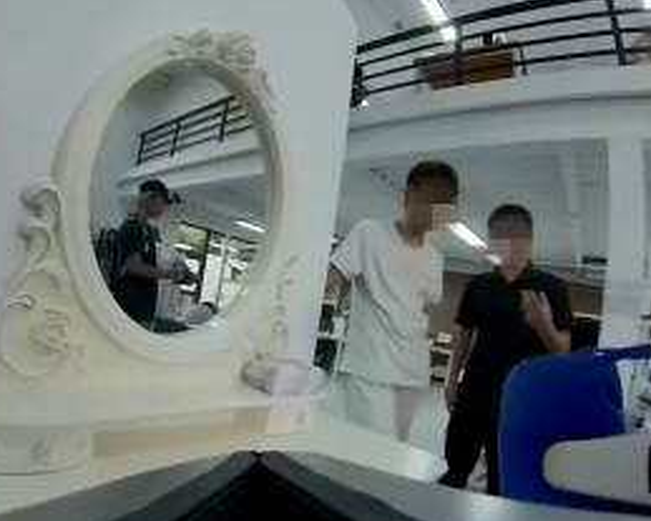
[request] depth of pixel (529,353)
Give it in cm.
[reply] 134.1cm
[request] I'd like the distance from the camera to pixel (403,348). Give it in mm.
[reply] 1398mm
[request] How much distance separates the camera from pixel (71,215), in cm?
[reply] 49.8cm
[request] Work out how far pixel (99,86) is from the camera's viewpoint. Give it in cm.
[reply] 51.5cm
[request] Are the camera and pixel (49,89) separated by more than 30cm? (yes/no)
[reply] yes
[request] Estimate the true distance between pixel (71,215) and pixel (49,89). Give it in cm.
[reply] 20.6cm
